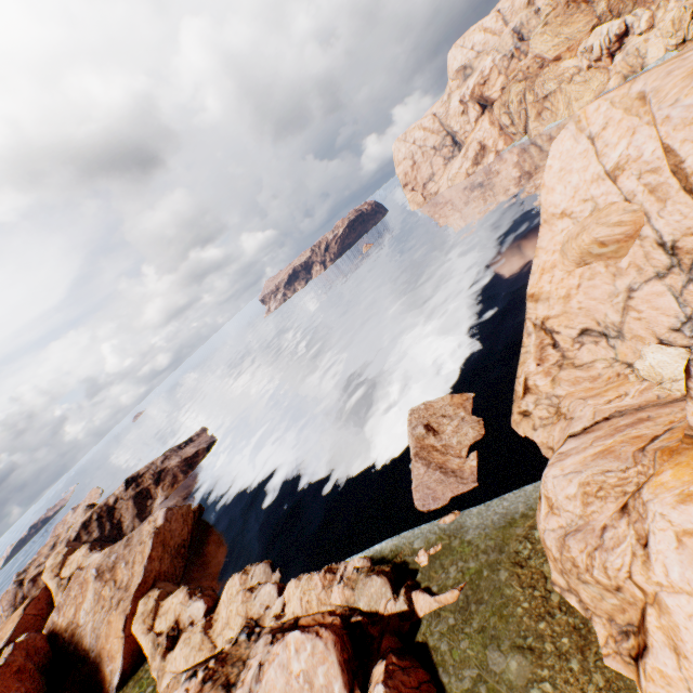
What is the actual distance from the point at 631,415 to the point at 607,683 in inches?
517

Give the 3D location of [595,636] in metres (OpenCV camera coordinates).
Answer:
(11.79, 13.74, 16.44)

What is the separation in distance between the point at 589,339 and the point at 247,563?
4595cm

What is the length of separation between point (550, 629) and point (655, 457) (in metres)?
10.3

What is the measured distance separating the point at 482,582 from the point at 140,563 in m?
51.1

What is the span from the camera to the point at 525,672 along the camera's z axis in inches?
665

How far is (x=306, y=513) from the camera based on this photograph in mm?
43812

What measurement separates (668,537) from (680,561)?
0.76m

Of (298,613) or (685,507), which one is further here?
(298,613)

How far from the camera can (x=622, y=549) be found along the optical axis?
14.6 metres

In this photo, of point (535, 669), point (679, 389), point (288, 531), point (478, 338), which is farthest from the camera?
point (478, 338)

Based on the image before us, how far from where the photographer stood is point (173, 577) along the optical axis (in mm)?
50562

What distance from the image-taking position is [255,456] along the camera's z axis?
68188mm

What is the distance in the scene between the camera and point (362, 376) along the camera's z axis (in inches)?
2482

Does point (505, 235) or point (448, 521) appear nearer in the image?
point (448, 521)

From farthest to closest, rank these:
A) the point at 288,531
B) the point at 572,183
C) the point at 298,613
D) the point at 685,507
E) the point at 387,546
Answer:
the point at 288,531
the point at 387,546
the point at 298,613
the point at 572,183
the point at 685,507

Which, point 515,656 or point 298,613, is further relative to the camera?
point 298,613

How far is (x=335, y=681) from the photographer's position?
65.1 ft

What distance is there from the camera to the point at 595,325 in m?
27.4

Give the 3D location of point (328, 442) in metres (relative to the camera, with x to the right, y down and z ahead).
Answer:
(-2.76, 14.78, 53.44)

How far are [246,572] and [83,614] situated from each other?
35142mm

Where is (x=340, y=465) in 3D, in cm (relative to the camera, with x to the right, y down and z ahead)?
(-81, 1603, 4684)

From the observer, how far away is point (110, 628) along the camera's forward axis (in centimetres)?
4459
